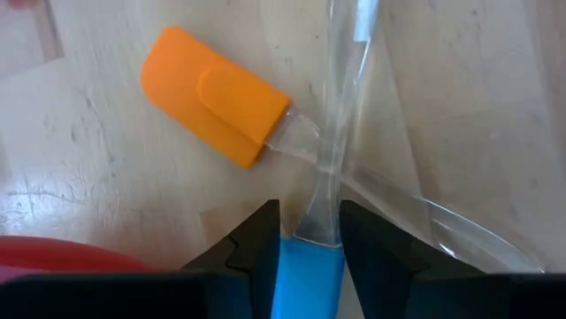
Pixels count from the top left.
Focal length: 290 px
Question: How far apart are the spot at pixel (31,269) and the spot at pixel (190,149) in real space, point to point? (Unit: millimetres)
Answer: 62 millimeters

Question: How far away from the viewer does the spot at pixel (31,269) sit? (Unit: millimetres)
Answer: 90 millimeters

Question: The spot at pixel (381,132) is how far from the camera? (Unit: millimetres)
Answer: 98 millimeters

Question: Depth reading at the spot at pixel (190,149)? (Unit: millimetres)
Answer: 109 millimeters

